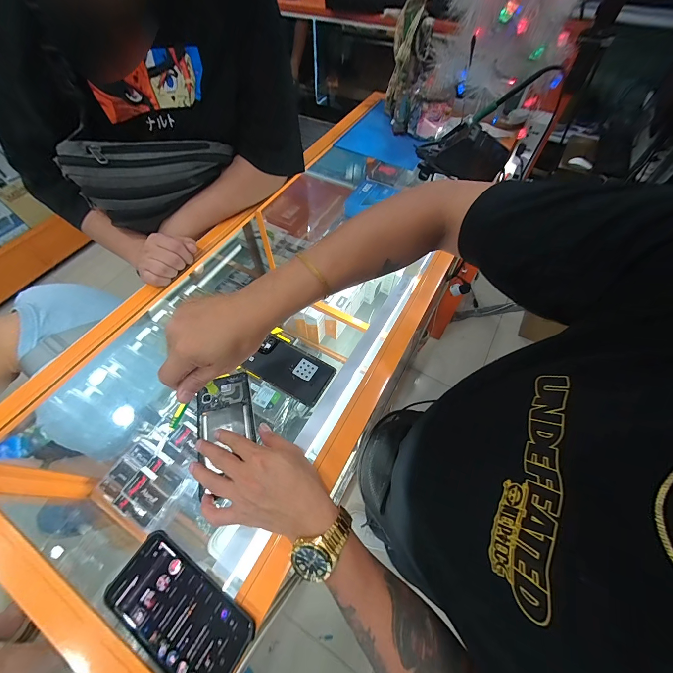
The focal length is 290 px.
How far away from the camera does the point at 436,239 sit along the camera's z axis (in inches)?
13.04

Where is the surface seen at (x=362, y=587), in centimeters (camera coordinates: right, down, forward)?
(2.5, 24.1, 28.1)

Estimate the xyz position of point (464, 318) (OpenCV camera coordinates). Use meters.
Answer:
(0.781, -0.110, 1.779)

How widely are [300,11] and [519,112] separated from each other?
0.723 metres

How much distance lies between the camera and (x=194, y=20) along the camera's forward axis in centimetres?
44.3

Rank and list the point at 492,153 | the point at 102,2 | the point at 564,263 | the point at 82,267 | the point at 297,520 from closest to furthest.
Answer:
the point at 564,263, the point at 297,520, the point at 102,2, the point at 492,153, the point at 82,267

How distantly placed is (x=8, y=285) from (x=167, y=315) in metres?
1.824

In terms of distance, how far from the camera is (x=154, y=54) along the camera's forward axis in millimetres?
470

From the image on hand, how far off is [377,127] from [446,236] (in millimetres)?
688

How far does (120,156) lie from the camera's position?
0.494 m

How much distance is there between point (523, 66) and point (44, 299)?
1178 millimetres

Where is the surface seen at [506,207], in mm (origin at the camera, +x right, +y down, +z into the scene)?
(157, -119, 269)

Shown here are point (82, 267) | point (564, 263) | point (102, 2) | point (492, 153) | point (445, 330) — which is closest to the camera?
point (564, 263)

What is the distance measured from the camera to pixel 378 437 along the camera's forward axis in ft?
2.122

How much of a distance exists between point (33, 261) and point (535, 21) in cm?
261.3

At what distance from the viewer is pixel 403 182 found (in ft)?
3.332

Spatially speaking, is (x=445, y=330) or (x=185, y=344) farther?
(x=445, y=330)

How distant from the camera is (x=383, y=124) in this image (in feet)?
2.732

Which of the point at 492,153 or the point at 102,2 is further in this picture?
the point at 492,153

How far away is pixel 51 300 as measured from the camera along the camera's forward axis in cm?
65.4

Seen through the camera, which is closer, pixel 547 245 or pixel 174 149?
pixel 547 245

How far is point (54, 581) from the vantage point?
309 mm

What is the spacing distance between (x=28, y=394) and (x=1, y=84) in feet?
1.525
